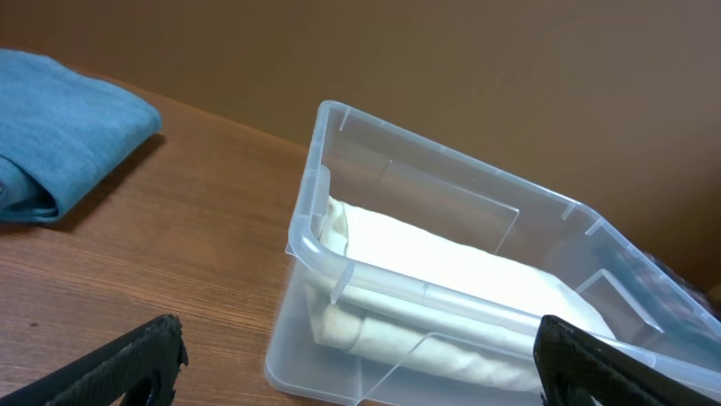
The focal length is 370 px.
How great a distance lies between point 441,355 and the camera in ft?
0.740

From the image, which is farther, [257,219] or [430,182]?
[430,182]

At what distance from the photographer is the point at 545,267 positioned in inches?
19.94

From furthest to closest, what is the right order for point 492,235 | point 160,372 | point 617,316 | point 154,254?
point 492,235, point 617,316, point 154,254, point 160,372

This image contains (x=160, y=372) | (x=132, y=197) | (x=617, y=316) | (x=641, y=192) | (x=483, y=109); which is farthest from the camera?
(x=641, y=192)

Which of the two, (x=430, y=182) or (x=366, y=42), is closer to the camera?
(x=430, y=182)

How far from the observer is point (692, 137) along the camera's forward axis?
65.0cm

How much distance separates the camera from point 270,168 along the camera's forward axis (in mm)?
505

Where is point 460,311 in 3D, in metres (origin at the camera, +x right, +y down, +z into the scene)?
(0.053, 0.058, 0.196)

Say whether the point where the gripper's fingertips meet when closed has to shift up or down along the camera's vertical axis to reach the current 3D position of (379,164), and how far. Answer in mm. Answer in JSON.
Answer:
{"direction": "up", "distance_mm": 81}

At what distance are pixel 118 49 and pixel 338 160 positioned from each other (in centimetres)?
37.0

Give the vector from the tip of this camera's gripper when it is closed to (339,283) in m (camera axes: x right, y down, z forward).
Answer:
(-0.010, 0.005, 0.084)

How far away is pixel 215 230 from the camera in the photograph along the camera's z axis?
0.359 m

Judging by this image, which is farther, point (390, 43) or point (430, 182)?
point (390, 43)

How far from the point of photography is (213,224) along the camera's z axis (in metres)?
0.364

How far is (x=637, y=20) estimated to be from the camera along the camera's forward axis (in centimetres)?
53.7

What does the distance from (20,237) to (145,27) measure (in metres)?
0.358

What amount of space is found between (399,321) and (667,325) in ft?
1.016

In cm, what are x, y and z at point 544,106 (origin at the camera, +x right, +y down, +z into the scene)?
(30.2, -16.1, 60.0)

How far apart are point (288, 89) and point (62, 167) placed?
1.089 feet

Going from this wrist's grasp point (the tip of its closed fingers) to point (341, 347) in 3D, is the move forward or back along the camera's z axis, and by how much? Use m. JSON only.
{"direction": "forward", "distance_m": 0.127}

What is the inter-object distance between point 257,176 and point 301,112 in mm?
157

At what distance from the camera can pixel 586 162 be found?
0.665m

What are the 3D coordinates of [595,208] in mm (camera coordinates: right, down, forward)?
(465, 8, 723)

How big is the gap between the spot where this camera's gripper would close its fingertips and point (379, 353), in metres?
0.142

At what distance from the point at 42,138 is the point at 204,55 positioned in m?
0.283

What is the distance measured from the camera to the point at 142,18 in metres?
0.495
